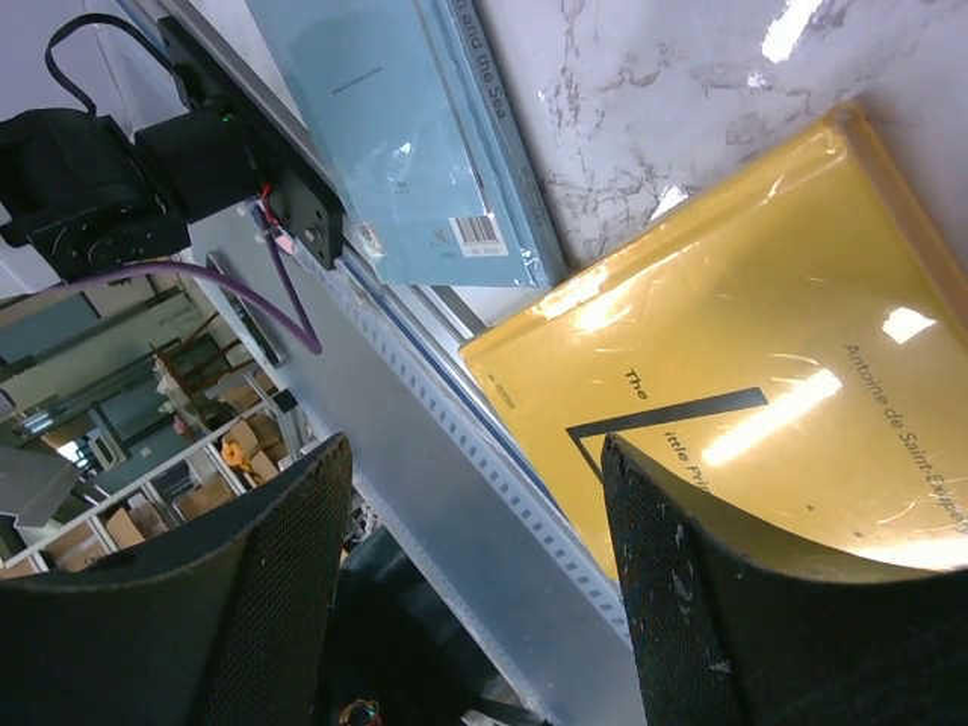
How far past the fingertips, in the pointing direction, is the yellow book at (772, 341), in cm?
2.6 centimeters ahead.
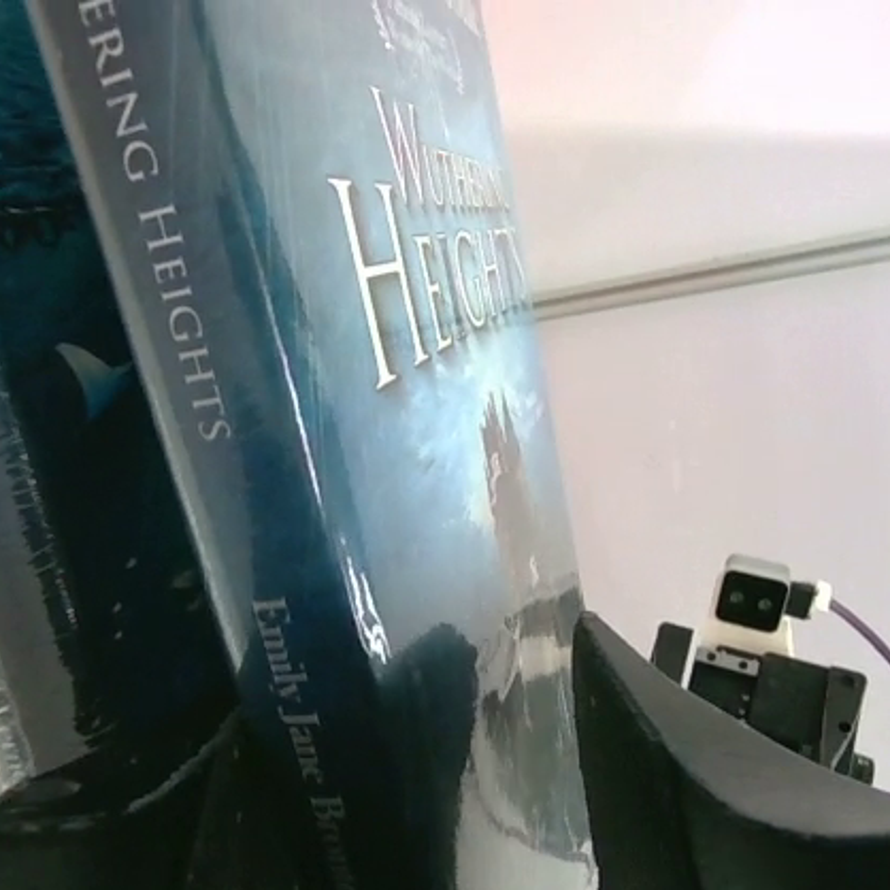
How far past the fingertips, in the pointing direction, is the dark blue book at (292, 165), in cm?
0.7 centimeters ahead.
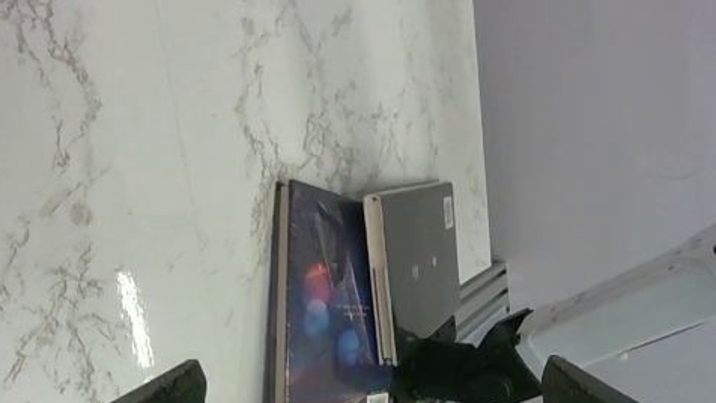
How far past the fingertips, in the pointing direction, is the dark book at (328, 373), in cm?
17.1 centimeters ahead.
